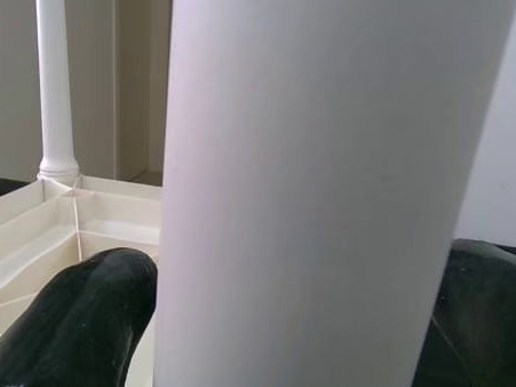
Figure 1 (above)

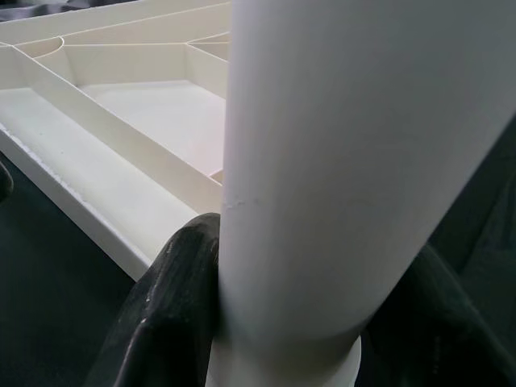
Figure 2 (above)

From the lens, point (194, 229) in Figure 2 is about 70 mm away.
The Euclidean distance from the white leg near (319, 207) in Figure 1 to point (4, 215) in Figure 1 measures 499 mm.
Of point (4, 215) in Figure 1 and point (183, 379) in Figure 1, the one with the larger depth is point (4, 215) in Figure 1.
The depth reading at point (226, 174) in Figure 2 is 55 mm.
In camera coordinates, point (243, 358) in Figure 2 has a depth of 67 mm.
